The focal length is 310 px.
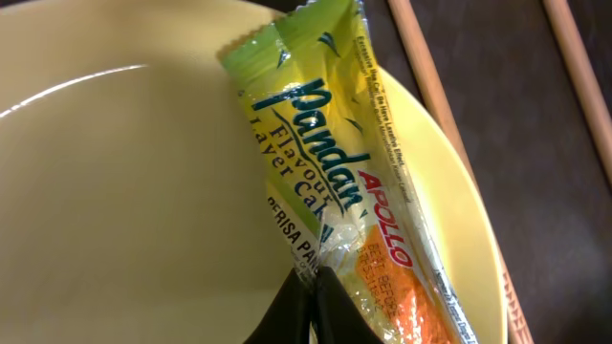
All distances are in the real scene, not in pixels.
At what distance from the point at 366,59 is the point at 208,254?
0.250ft

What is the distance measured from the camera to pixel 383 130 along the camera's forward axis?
0.299 ft

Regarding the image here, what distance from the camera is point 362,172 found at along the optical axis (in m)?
0.093

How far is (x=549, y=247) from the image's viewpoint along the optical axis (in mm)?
130

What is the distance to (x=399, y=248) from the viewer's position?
0.307 feet

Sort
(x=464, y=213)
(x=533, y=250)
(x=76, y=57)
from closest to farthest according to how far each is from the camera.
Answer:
(x=76, y=57) < (x=464, y=213) < (x=533, y=250)

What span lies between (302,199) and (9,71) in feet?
0.266

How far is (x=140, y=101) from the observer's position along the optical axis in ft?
0.300

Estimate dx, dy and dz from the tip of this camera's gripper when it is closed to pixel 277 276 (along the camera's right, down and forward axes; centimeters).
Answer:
(-0.9, 0.0, 0.6)

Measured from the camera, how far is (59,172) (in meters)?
0.086

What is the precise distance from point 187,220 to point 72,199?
3.2 centimetres

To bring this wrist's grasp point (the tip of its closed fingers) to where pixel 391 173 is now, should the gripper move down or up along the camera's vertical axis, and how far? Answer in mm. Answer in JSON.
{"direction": "up", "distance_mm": 33}

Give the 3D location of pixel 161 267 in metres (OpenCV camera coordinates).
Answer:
(-0.045, 0.029, 0.093)

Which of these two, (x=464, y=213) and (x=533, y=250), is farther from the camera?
(x=533, y=250)

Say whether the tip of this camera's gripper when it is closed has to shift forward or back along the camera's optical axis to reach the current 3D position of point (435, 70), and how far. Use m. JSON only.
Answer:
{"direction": "forward", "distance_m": 0.025}

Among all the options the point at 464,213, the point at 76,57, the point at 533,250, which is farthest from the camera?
the point at 533,250

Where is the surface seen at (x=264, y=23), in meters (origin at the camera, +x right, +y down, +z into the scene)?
(-0.013, -0.043, 0.090)

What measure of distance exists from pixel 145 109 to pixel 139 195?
0.085 feet

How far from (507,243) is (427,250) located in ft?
0.180

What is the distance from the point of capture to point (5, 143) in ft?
0.267

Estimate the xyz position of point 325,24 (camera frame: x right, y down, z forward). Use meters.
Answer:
(0.005, -0.044, 0.091)

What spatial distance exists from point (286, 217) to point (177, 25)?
0.062 m

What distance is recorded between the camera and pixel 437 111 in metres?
0.119

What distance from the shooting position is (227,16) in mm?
86

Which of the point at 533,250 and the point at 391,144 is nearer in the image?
the point at 391,144

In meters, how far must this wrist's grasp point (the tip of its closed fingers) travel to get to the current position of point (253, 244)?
0.020

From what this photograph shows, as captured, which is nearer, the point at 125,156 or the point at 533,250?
the point at 125,156
